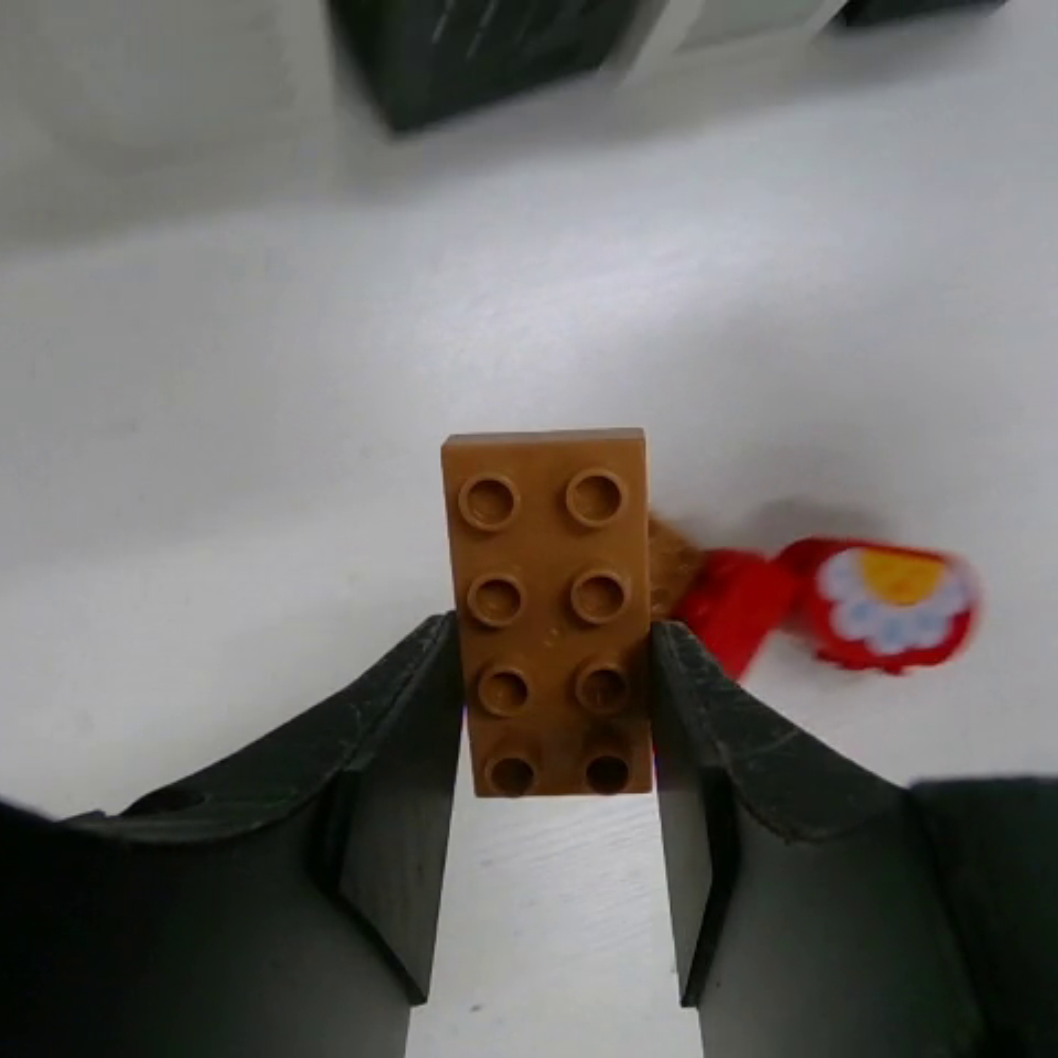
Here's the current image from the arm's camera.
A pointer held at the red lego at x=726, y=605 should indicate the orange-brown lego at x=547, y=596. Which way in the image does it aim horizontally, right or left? left
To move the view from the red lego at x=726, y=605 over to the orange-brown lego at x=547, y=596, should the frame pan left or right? left
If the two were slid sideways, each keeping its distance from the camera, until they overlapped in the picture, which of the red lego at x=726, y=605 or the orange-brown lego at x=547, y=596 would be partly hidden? the red lego
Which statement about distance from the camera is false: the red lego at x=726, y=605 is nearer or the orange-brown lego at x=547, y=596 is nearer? the red lego is nearer
